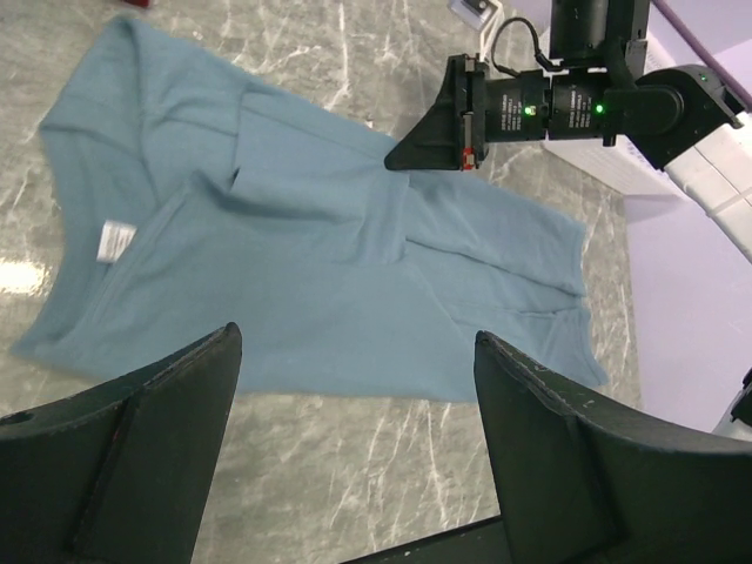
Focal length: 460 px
where's the small white tag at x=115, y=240 relative to the fingertips? xyz in m, axes x right, y down, z forward (-0.172, -0.048, 0.164)
